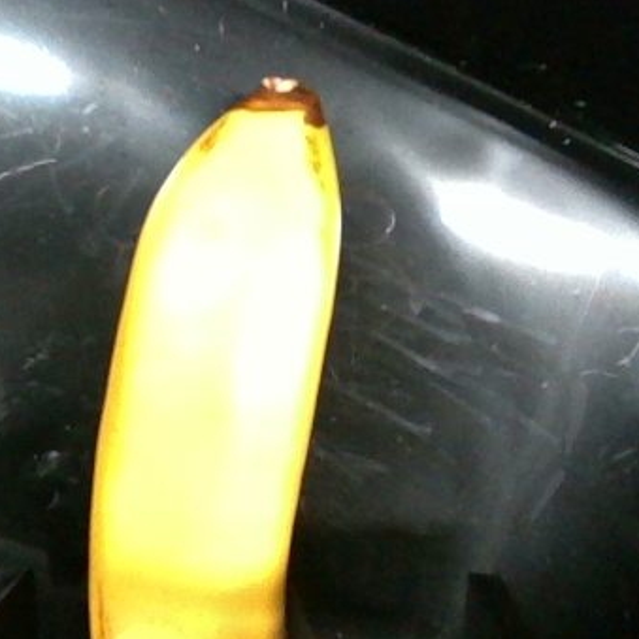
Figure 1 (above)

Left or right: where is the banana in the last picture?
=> left
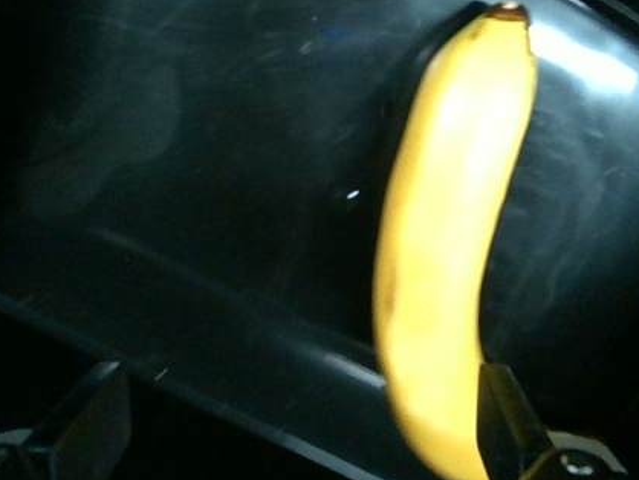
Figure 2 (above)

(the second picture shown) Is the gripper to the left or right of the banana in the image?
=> left
